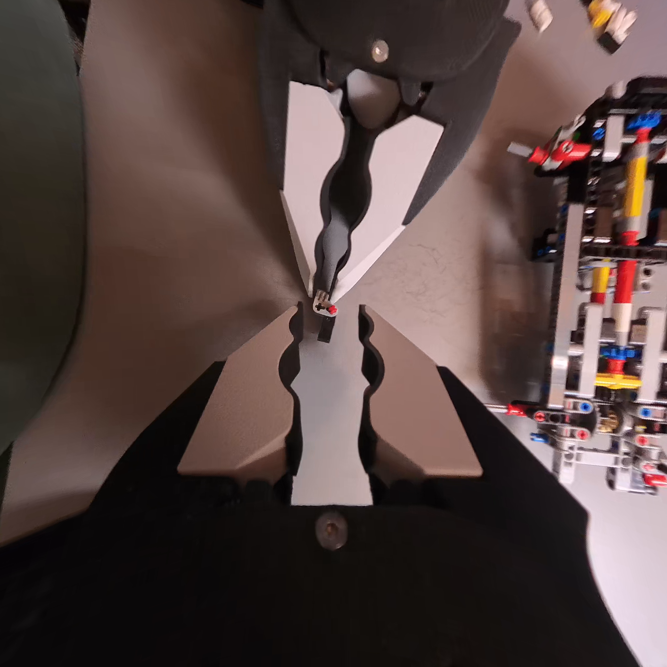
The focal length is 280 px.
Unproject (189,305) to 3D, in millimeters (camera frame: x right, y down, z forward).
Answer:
(-89, -18, 174)

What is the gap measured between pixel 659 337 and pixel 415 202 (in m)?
0.16

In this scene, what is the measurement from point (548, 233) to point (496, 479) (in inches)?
8.06

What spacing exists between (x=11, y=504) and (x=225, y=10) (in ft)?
1.07

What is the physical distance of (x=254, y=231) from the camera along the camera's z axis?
18.0cm

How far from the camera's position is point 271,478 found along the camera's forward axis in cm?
7.0

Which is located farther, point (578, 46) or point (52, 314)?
point (578, 46)

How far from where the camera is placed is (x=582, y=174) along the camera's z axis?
0.528 ft

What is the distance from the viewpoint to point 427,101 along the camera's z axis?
0.356 ft

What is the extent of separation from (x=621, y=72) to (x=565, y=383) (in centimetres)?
25.7

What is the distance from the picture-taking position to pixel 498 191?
0.20 meters

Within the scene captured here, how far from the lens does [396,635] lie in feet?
0.13

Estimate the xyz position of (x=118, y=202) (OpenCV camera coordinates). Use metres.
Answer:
(-0.131, -0.080, 0.170)

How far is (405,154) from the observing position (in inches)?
4.69

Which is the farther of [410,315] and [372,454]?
[410,315]

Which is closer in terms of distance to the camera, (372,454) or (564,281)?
(372,454)

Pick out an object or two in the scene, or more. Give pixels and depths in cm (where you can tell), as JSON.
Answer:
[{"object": "connector", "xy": [320, 302], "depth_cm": 16.8}, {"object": "partly built lego model", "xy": [613, 288]}]

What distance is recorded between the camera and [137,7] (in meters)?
0.17
